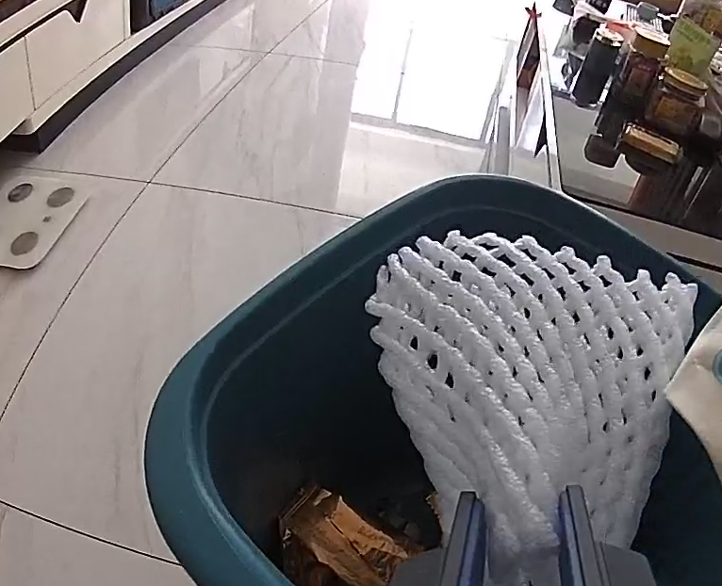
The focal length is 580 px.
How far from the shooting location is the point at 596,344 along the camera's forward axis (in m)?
0.144

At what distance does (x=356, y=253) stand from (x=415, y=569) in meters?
0.129

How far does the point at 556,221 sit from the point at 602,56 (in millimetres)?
955

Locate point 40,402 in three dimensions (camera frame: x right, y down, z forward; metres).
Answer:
(-0.573, 0.164, 0.887)

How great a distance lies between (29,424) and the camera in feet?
2.815

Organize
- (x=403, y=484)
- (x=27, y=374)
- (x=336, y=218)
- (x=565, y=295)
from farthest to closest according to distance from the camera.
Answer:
(x=336, y=218), (x=27, y=374), (x=403, y=484), (x=565, y=295)

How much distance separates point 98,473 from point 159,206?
0.642 meters

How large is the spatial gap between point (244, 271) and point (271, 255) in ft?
0.230

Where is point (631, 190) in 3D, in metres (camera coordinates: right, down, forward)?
(0.387, -0.158, 0.774)

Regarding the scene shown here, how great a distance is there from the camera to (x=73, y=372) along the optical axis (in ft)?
3.069

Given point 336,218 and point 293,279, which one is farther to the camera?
point 336,218

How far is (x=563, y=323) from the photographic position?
0.490ft

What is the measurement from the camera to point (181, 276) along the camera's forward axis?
3.663ft

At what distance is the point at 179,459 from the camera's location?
13.7 centimetres

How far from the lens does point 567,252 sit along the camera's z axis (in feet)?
0.539

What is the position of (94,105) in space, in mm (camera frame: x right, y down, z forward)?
(-844, -574, 1579)

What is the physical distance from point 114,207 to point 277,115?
1.813 ft

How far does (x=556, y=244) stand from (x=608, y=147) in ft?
2.459

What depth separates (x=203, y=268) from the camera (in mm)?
1132

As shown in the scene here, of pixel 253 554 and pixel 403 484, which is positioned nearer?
pixel 253 554

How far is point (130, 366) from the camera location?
37.71 inches

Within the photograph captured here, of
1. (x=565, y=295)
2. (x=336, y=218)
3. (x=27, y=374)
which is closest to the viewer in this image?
(x=565, y=295)
